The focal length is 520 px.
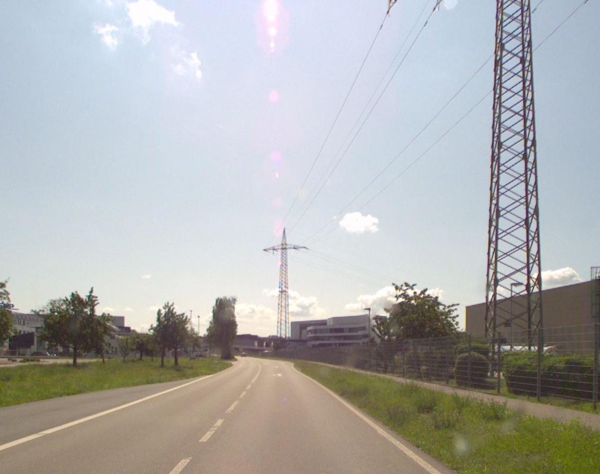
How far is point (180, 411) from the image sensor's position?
13327 mm

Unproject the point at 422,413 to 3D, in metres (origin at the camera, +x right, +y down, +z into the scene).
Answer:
(2.82, 4.00, 11.49)

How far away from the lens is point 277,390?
2032 centimetres

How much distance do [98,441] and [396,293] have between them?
89.3 feet

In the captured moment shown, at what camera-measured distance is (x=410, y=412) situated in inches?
418

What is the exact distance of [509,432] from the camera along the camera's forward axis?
27.7ft

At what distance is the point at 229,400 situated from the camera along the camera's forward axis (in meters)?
16.4

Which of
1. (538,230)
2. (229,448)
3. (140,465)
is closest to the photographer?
(140,465)

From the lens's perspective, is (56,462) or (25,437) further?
(25,437)

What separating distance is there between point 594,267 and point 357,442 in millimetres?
57604

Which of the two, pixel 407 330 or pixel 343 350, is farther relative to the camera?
pixel 343 350

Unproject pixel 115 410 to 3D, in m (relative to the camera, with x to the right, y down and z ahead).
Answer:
(-5.24, 4.76, 13.66)

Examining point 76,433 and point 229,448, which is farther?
point 76,433

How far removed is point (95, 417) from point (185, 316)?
33364 millimetres

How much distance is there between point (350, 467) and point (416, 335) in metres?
26.3

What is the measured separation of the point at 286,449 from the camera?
766 cm

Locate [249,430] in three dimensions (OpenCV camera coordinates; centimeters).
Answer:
(-102, 376, 968)

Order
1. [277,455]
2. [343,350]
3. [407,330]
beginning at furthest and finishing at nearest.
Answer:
[343,350], [407,330], [277,455]

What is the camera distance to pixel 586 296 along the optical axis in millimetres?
58745

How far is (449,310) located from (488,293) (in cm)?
635

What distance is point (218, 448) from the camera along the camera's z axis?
777 cm

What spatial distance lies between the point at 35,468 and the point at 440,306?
34002 mm

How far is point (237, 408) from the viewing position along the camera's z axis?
45.2 feet
